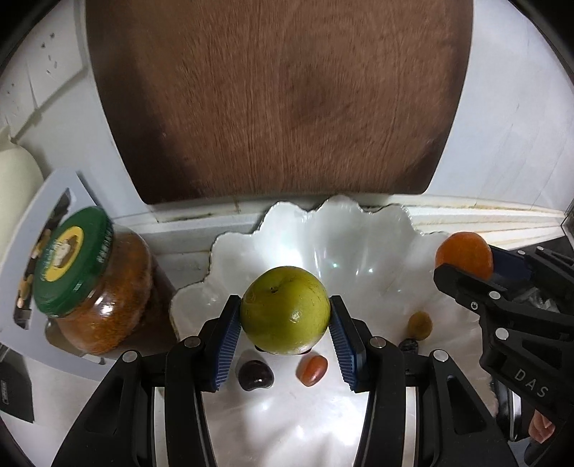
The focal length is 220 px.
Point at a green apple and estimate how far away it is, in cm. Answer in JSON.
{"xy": [286, 308], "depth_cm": 9.5}
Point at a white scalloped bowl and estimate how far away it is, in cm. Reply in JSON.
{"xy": [369, 258], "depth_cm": 22.3}
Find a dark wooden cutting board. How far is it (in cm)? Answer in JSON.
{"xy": [224, 98], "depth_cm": 11.2}
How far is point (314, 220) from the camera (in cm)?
21.3
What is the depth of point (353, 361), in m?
0.070
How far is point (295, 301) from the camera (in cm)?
9.7
